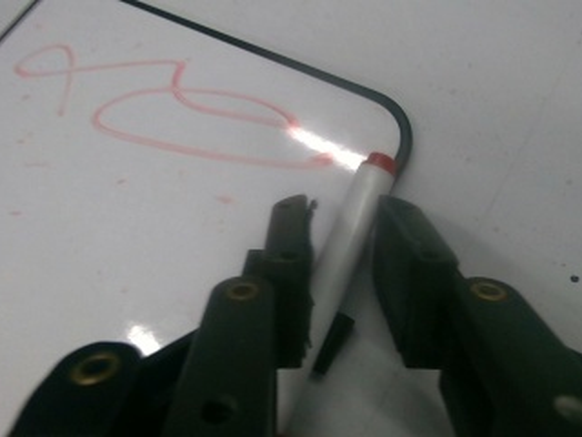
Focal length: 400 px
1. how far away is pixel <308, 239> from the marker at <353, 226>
1.6 cm
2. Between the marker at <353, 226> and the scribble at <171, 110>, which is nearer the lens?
the marker
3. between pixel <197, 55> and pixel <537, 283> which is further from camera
pixel <197, 55>
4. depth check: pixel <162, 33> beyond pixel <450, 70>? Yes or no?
yes
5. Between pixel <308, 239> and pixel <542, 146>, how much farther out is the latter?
2.7 cm
